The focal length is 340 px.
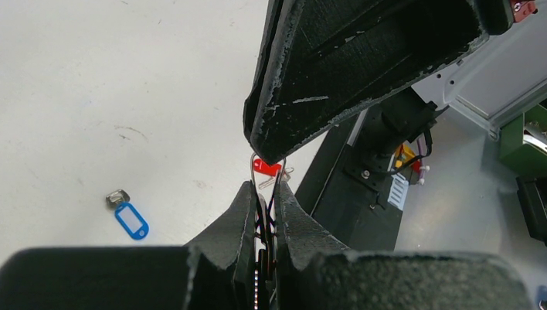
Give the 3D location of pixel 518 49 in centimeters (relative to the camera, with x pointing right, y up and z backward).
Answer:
(49.4, 21.4, -66.4)

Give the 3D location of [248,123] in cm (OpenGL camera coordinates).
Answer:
(-0.9, 1.2, -12.4)

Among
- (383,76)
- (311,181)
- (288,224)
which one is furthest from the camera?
(311,181)

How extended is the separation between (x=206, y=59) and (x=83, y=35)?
0.614 feet

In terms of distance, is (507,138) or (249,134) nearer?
(249,134)

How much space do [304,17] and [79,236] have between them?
35.9cm

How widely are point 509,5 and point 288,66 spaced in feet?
0.23

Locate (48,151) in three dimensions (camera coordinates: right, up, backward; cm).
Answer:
(-26.6, 0.5, -39.2)

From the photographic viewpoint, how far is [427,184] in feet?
1.96

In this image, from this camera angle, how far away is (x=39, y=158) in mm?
384

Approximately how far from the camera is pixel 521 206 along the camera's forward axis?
0.66 metres

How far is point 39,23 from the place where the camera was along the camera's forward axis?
1.575ft

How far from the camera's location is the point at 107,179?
399 mm

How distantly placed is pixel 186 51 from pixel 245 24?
0.15 metres

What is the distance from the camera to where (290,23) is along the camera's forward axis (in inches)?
4.03

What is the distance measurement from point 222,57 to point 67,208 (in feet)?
1.11

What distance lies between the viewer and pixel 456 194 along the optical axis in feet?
2.00

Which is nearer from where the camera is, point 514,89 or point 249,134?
point 249,134

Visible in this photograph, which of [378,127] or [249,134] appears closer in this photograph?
[249,134]

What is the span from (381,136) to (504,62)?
37.2cm

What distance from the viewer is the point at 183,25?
58.5 centimetres

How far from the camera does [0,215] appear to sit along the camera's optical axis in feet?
1.12

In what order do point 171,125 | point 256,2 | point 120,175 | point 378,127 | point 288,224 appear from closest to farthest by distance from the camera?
1. point 288,224
2. point 120,175
3. point 171,125
4. point 378,127
5. point 256,2
